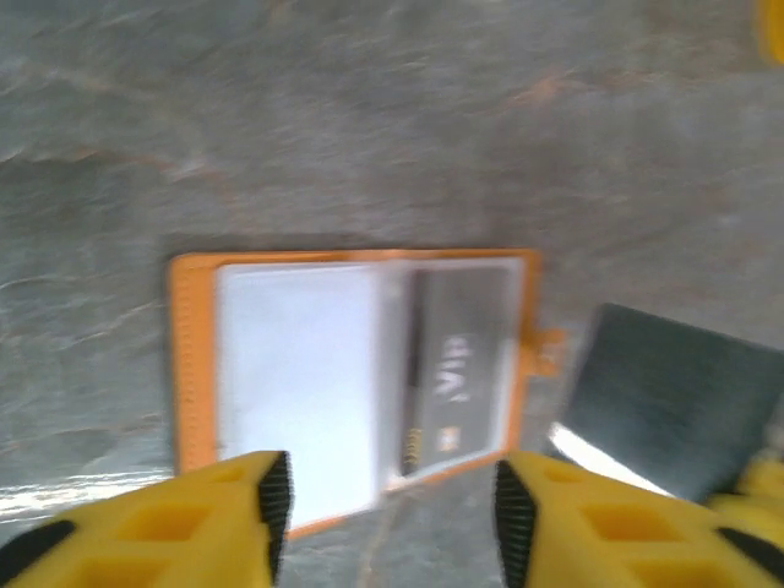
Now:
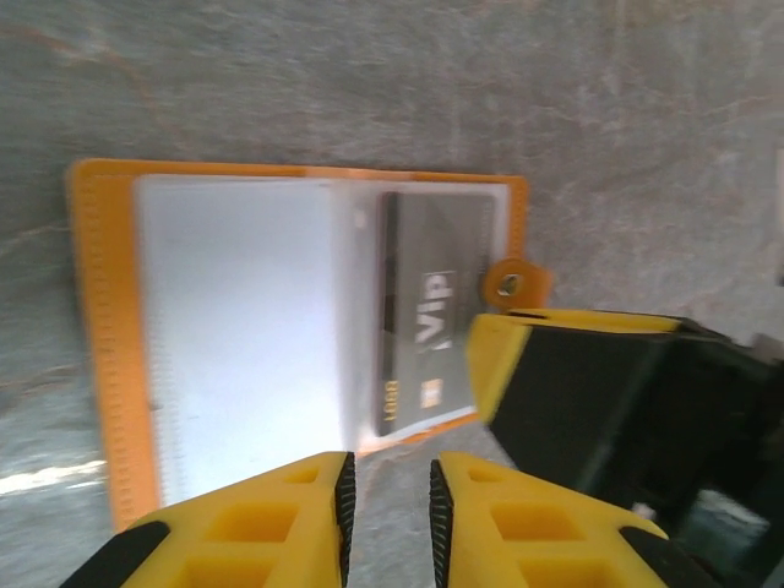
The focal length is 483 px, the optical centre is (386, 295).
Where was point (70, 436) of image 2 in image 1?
[153, 471]
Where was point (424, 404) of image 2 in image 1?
[443, 448]
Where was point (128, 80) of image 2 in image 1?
[216, 188]
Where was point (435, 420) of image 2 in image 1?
[452, 462]
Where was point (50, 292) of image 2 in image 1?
[148, 355]
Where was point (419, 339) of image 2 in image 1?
[440, 393]
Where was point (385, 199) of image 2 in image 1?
[414, 275]
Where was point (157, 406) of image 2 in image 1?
[222, 445]
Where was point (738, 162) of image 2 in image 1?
[739, 224]
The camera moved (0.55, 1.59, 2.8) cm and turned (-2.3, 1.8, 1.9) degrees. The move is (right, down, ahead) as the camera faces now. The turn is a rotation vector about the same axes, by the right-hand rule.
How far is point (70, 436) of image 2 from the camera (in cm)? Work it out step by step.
Match in image 1: (153, 471)
Lens distortion: small
Without the rotation = (153, 471) rotated by (2.3, -1.8, -1.9) degrees = (143, 460)
Disparity in x = 143 - 70 = 73 px
Pixels from centre = 143 - 386 = -243 px
Depth = (focal length * move right - pixels from centre * move ahead) / disparity = (483 * 0.55 - (-243) * 2.8) / 73 = (265.65 - (-680.4)) / 73 = 946.05 / 73 = 13.0 cm
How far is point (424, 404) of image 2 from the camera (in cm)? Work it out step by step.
Match in image 1: (443, 448)
Lens distortion: small
Without the rotation = (443, 448) rotated by (2.3, -1.8, -1.9) degrees = (432, 425)
Disparity in y = 425 - 404 = 21 px
Pixels from centre = 425 - 295 = 130 px
Depth = (focal length * move down - pixels from centre * move ahead) / disparity = (483 * 1.59 - 130 * 2.8) / 21 = (767.97 - 364) / 21 = 403.97 / 21 = 19.2 cm
